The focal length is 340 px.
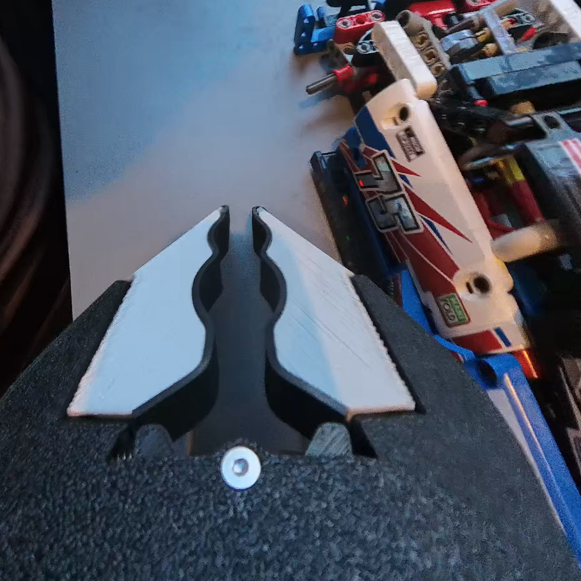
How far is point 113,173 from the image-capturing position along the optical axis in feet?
0.501

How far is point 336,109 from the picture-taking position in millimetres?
174

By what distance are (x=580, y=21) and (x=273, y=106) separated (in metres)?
0.127

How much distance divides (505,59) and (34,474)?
0.586 ft

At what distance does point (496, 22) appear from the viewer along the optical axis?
0.148 meters

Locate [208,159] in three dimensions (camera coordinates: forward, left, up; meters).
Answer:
(0.160, 0.041, 0.066)

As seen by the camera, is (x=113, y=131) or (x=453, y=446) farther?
(x=113, y=131)

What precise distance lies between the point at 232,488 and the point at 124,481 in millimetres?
16

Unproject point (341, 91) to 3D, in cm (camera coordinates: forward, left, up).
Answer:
(17.6, -2.6, 10.7)

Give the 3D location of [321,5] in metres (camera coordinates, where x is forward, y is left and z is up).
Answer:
(0.183, -0.018, 0.166)

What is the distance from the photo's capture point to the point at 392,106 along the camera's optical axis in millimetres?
126

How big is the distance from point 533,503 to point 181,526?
0.052 m

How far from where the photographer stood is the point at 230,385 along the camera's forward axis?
0.482 feet

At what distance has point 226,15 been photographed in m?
0.175

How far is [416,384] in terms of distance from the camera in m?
0.075

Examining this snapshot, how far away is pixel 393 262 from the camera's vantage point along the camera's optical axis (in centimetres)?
14.4

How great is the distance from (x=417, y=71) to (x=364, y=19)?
2.09 inches

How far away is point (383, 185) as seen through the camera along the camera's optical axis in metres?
0.135

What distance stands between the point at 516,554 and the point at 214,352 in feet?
0.180
